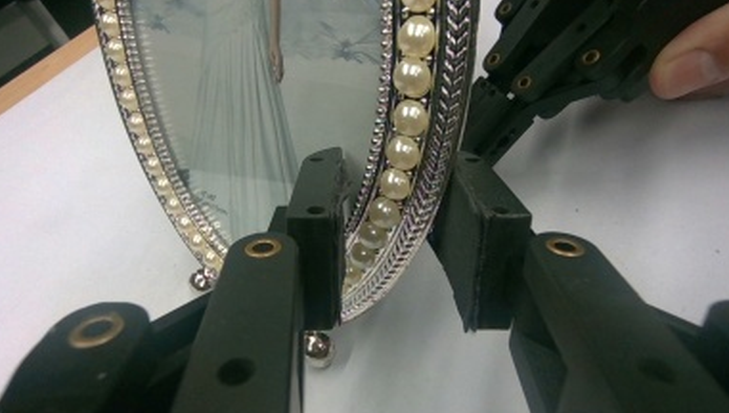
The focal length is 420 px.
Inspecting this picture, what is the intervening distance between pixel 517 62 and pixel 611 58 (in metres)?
0.035

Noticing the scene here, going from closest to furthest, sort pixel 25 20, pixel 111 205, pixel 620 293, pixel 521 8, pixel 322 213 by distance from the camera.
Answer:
pixel 620 293 < pixel 322 213 < pixel 521 8 < pixel 111 205 < pixel 25 20

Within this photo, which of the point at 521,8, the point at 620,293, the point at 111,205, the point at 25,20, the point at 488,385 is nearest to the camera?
the point at 620,293

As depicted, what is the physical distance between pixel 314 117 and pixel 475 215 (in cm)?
5.7

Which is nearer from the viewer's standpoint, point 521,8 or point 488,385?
point 488,385

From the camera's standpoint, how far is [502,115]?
15.4cm

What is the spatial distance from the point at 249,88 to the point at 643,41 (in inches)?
4.87

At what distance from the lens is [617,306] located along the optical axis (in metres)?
0.060

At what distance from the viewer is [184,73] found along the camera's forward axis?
0.138 metres

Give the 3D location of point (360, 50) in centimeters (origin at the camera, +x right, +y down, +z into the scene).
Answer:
(-0.1, -3.8, 10.1)

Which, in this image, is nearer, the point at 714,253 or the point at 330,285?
the point at 330,285

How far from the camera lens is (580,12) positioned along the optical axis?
150 millimetres

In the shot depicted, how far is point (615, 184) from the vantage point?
169 millimetres

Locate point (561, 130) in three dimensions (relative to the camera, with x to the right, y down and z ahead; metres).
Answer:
(0.093, -0.036, 0.194)

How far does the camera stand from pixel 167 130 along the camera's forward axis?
0.152 metres

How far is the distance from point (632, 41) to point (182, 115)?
0.150 metres

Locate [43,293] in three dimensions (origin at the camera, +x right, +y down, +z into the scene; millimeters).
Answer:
(-143, 39, 184)

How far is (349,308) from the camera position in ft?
0.360

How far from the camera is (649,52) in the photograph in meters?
0.130

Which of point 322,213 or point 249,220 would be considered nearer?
point 322,213

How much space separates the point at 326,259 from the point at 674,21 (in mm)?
130

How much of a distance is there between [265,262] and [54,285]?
0.554 feet

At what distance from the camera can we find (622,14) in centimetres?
12.8
